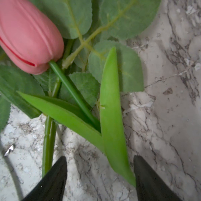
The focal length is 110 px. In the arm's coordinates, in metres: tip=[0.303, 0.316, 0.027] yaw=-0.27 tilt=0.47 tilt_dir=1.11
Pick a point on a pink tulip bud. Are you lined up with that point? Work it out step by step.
Pink tulip bud: pixel (26, 34)
Where the gripper would land: (96, 153)
Gap right in the picture: about -0.047 m
Gap up in the picture: about 0.089 m
Picture right, in the arm's axes = (cos(yaw), sin(yaw)) = (cos(-0.27), sin(-0.27)) = (0.964, -0.267)
Picture up, in the arm's axes = (-sin(yaw), cos(yaw)) = (0.267, 0.964)
Move = gap right * picture right + gap up * picture up = -0.047 * (0.964, -0.267) + 0.089 * (0.267, 0.964) = (-0.022, 0.098) m
Target = tip + move = (0.303, 0.316) + (-0.022, 0.098) = (0.281, 0.414) m
Distance to move = sqrt((-0.022)^2 + 0.098^2) = 0.100 m
Lined up (within 0.02 m)? 0.100 >= 0.02, so no
